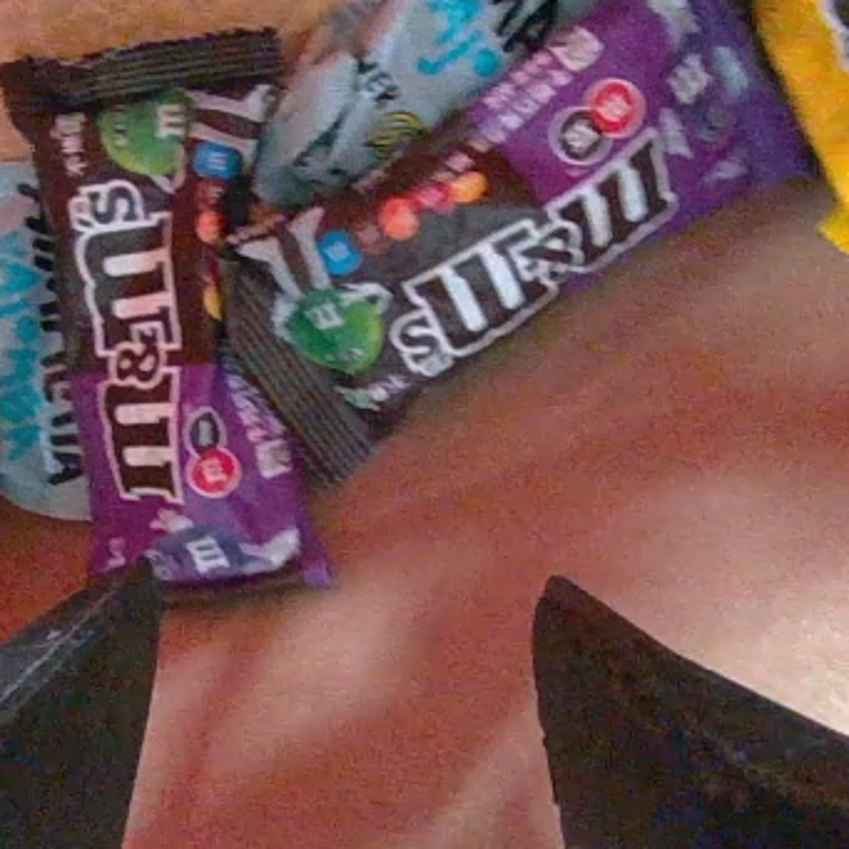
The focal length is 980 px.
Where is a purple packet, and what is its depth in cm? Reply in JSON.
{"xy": [145, 133], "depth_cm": 20.9}
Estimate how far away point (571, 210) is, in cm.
20.7
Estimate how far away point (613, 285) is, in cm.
23.5
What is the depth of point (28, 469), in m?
0.244
